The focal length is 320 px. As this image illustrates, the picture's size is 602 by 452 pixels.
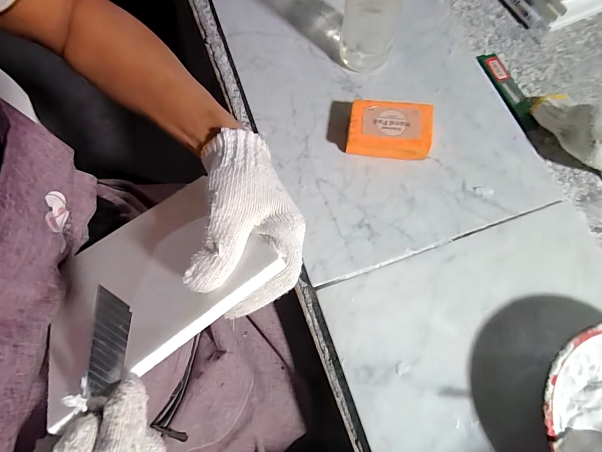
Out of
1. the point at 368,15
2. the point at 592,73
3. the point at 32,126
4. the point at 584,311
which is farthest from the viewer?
the point at 592,73

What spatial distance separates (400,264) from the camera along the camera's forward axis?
345mm

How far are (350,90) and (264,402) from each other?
40.4 cm

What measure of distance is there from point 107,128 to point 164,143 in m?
0.14

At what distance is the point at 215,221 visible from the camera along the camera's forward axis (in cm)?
20.7

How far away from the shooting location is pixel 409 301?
13.14 inches

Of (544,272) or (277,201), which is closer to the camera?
(277,201)

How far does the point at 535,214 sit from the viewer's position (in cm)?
35.5

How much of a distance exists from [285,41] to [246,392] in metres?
0.45

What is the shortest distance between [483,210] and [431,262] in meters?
0.09

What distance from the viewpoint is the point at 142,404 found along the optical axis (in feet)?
0.55

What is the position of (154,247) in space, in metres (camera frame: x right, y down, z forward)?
(-0.114, 0.017, 0.249)

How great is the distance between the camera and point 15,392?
0.590ft

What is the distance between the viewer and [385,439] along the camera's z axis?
0.30m

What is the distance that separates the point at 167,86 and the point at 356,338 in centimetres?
28.8

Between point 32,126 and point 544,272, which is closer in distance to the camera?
point 32,126

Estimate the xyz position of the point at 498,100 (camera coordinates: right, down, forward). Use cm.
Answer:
(24.7, -15.8, 40.1)

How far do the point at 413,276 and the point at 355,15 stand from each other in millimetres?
304

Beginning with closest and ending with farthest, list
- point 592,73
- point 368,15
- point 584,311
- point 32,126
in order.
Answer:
1. point 32,126
2. point 584,311
3. point 368,15
4. point 592,73

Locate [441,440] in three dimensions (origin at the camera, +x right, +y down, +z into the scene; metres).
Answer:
(0.130, 0.198, 0.295)

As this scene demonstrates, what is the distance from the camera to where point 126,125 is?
889 mm

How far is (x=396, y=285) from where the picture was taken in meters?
0.34

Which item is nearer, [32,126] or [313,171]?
[32,126]
